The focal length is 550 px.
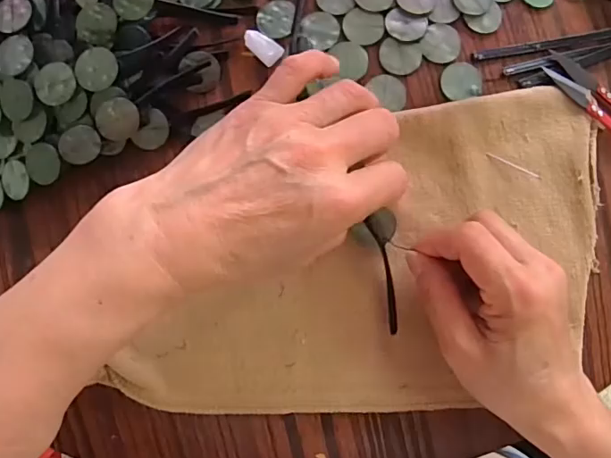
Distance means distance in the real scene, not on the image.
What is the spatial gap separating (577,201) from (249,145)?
0.644 feet

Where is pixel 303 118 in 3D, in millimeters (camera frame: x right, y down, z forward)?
(-1, -49, 240)

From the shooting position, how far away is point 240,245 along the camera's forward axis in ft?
0.748

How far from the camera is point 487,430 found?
300 mm

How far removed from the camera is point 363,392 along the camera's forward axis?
30.5cm

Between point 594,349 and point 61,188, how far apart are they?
1.142 ft

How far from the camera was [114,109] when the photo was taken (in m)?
0.293

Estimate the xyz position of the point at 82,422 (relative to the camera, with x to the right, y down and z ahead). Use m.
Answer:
(-0.144, 0.125, 0.321)

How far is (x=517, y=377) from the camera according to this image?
0.785 ft

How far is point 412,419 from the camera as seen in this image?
12.01 inches

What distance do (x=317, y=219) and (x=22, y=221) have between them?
216 mm

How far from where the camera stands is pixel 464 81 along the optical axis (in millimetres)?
307

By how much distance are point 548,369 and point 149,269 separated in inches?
7.44

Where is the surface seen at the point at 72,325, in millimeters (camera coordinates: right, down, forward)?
(-96, 40, 210)

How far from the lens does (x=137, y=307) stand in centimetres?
22.3

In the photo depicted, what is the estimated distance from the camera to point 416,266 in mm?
278
